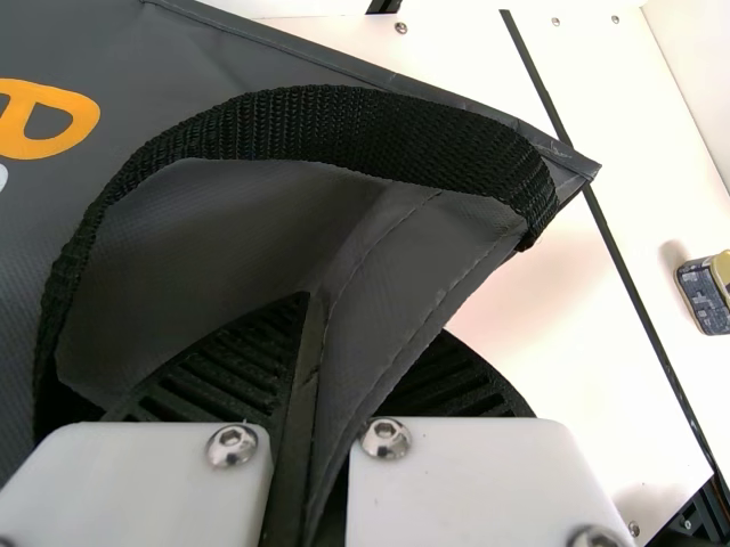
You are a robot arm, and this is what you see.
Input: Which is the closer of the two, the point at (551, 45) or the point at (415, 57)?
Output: the point at (415, 57)
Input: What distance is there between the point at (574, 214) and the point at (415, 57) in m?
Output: 0.248 m
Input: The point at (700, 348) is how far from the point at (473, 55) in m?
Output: 0.446 m
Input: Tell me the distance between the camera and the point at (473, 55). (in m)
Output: 0.504 m
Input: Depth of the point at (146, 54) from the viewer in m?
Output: 0.335 m
